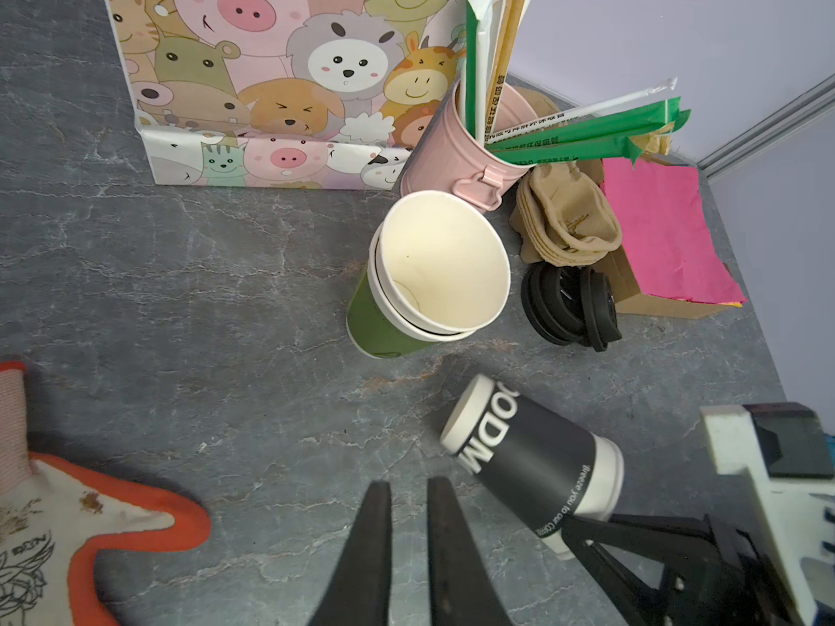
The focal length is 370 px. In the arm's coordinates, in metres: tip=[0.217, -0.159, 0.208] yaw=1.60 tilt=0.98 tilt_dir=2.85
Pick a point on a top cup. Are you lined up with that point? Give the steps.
Top cup: at (441, 249)
Spot straight below the gripper: (283, 486)
Error right in the picture ≈ 0.082 m
Error up in the picture ≈ 0.150 m
Picture right, in the arm's axes = (cos(yaw), sin(yaw)) = (cos(1.60), sin(1.60)) = (-0.029, 1.000)
Picture up, in the arm's axes = (-sin(yaw), cos(yaw)) = (-1.000, -0.029)
Move = error right × picture right + error up × picture up = 0.082 × (-0.029, 1.000) + 0.150 × (-1.000, -0.029) = (-0.152, 0.078) m
Goal = tip + move = (0.217, -0.159) + (-0.152, 0.078) = (0.065, -0.081) m
Distance to move = √((-0.152)² + 0.078²) = 0.171 m
Lined up (within 0.02 m)? 0.171 ≥ 0.02, so no
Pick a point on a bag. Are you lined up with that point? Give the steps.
Bag: at (292, 74)
Spot straight below the gripper: (283, 486)
Error right in the picture ≈ -0.041 m (measured parallel to the ground, though from here the point appears right of the landing spot)
Error up in the picture ≈ 0.215 m
Picture right, in the arm's axes = (cos(yaw), sin(yaw)) = (cos(1.60), sin(1.60)) = (-0.029, 1.000)
Picture up, in the arm's axes = (-sin(yaw), cos(yaw)) = (-1.000, -0.029)
Move = error right × picture right + error up × picture up = -0.041 × (-0.029, 1.000) + 0.215 × (-1.000, -0.029) = (-0.214, -0.047) m
Goal = tip + move = (0.217, -0.159) + (-0.214, -0.047) = (0.003, -0.206) m
Distance to move = √((-0.214)² + (-0.047)²) = 0.219 m
Lined up (within 0.02 m)? 0.219 ≥ 0.02, so no
